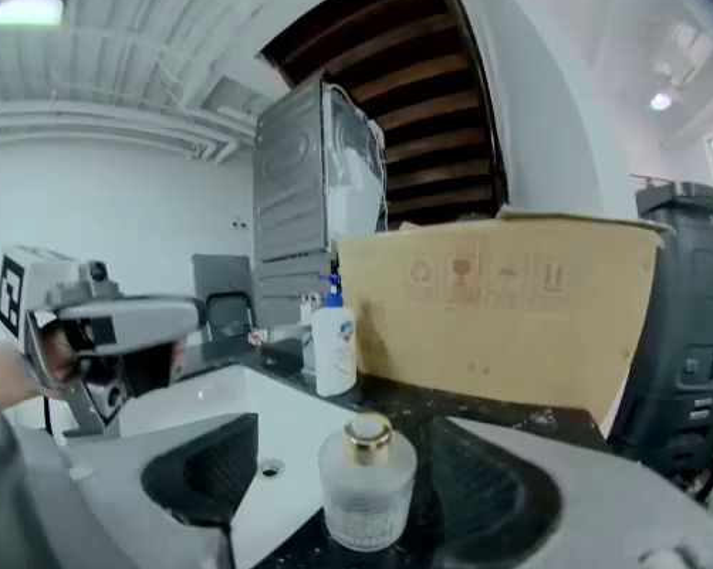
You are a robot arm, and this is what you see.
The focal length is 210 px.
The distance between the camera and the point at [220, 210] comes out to 2.09 metres.
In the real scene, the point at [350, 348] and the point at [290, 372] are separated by 0.19 metres, point to point.
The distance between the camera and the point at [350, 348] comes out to 0.36 metres.
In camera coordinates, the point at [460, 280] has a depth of 0.29 metres.
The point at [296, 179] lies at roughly 0.85 metres from the camera.
